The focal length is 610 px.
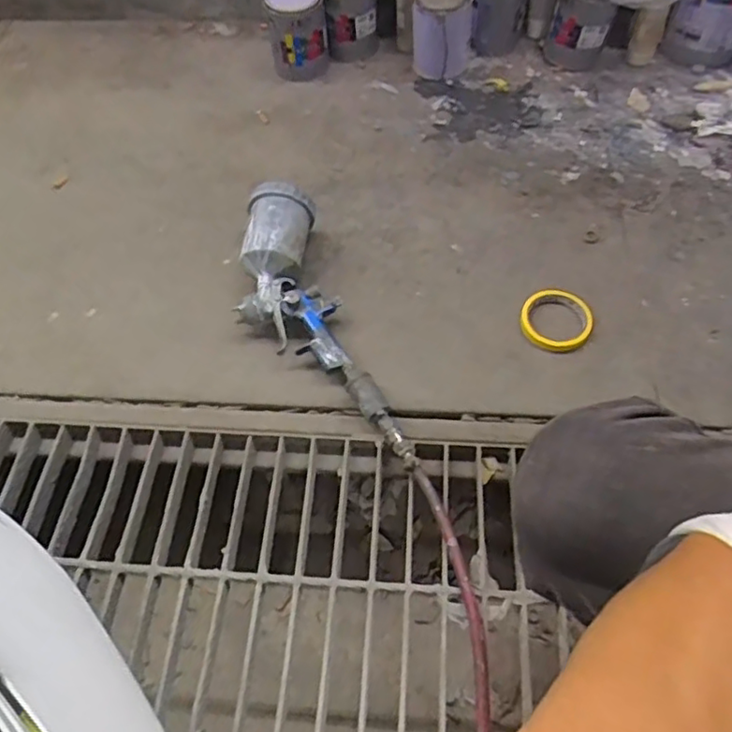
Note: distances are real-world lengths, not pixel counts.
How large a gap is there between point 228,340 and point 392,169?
39.8 centimetres

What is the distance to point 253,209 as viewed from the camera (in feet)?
2.893

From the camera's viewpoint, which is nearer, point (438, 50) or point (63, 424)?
point (63, 424)

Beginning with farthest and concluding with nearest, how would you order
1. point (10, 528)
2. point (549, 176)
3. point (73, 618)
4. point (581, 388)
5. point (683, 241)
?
point (549, 176) → point (683, 241) → point (581, 388) → point (10, 528) → point (73, 618)

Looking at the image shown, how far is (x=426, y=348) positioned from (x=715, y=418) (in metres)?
0.370

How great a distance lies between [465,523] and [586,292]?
414 millimetres

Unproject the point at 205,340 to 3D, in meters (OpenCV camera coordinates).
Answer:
(-0.210, -0.034, 0.803)

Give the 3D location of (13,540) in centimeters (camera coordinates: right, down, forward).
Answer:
(-26.7, 13.2, 47.1)

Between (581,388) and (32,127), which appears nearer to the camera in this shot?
(581,388)

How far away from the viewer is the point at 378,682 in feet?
2.963

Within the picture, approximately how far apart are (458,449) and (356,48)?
0.821m

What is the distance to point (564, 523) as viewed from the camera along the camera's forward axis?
370 mm

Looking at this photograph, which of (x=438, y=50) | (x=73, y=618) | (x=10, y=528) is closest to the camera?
(x=73, y=618)

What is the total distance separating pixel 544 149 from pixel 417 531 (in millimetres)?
667

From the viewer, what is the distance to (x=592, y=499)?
0.359 metres

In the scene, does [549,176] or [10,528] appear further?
[549,176]

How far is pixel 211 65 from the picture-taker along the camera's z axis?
121.5 centimetres

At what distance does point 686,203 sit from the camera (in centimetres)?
93.4

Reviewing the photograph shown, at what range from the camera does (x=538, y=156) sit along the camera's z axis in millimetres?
1014

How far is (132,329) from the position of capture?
840mm

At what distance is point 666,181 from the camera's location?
972 millimetres

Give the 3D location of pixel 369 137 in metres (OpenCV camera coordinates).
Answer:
(0.006, -0.394, 1.045)

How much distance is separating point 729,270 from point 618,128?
33.0cm
